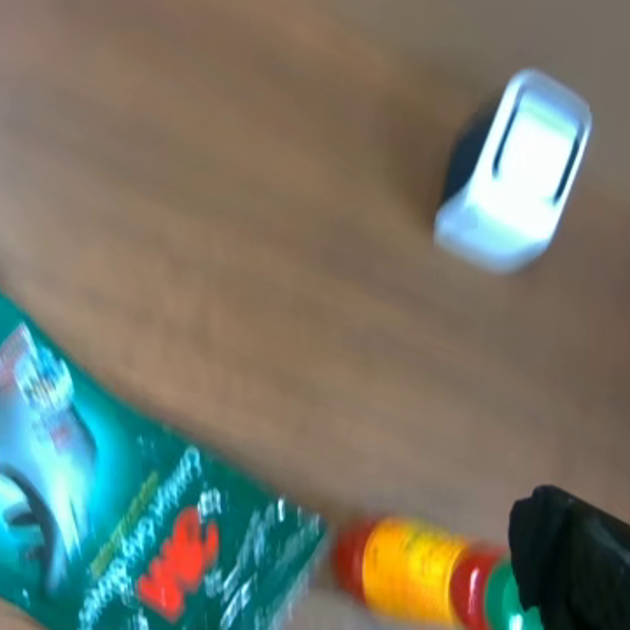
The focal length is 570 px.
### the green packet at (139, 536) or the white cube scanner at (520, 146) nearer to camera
green packet

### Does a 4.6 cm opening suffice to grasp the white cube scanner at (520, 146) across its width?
no

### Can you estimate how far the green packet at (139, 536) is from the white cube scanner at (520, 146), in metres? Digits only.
0.404

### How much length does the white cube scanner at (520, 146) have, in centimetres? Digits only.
16.0

